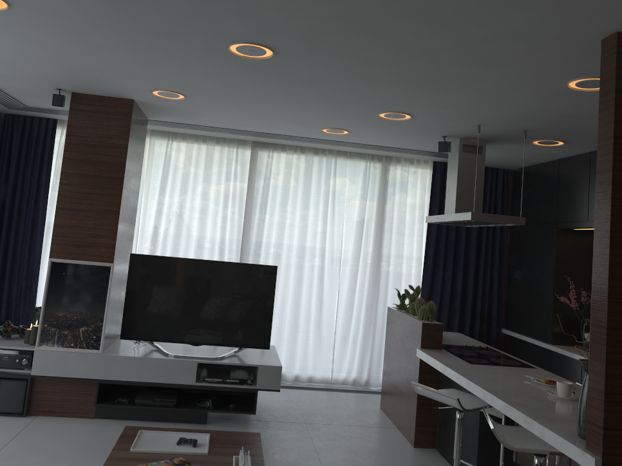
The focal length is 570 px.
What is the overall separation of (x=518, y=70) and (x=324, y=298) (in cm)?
378

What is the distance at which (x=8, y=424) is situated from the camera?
4267 millimetres

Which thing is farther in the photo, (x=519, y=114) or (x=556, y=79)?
(x=519, y=114)

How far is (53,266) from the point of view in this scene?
451 cm

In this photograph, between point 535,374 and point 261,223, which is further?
point 261,223

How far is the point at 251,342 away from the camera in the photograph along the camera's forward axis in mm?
4874

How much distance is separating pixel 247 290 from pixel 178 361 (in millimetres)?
782

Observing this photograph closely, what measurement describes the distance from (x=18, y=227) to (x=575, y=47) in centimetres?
539

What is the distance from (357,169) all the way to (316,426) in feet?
9.10

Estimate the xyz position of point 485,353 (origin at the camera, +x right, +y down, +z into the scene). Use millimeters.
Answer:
(1393, 956, 4652)

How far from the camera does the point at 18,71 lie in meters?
4.01

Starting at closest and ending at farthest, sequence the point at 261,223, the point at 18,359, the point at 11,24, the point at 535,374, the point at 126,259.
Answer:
the point at 11,24, the point at 535,374, the point at 18,359, the point at 126,259, the point at 261,223

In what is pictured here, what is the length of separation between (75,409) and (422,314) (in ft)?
9.32

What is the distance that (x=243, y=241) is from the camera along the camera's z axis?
618cm

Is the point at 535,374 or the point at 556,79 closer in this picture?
the point at 556,79

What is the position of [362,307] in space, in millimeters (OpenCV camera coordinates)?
(571, 815, 6384)

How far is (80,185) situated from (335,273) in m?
2.89

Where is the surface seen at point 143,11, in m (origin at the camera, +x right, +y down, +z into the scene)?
(-0.81, -1.07, 2.67)

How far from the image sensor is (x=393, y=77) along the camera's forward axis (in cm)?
338

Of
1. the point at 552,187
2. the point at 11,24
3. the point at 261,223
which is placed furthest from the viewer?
the point at 261,223

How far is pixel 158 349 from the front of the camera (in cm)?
484

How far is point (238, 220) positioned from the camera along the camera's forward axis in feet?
20.4

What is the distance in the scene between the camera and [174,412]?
4643mm
